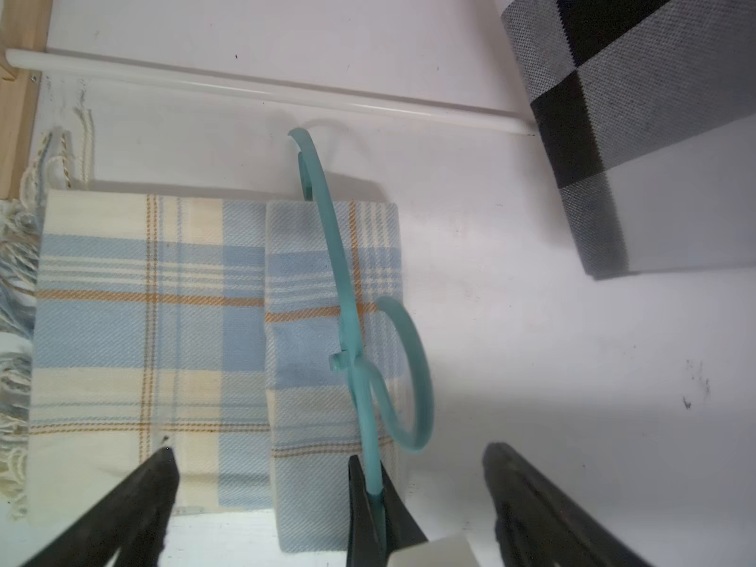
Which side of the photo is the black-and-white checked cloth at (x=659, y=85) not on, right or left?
Left
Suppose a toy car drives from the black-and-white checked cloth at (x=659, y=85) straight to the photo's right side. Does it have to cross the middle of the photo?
No
